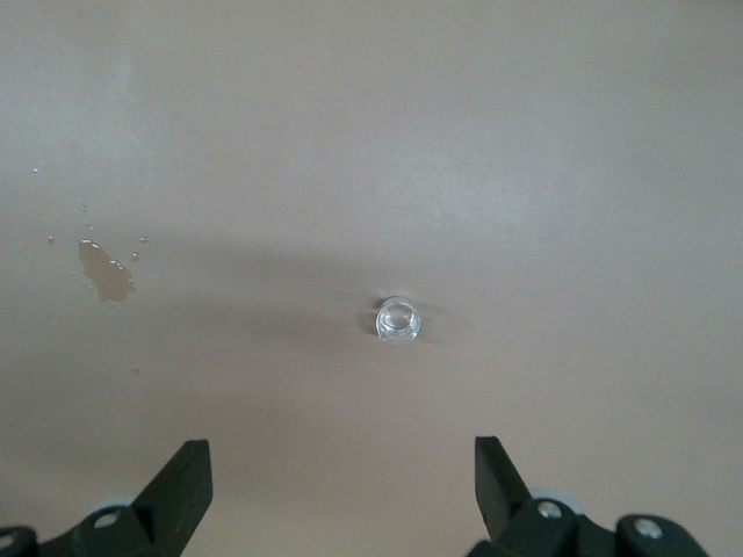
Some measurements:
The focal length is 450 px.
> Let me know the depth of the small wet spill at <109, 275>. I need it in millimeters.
587 millimeters
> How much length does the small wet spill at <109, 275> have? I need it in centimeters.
8.8 centimeters
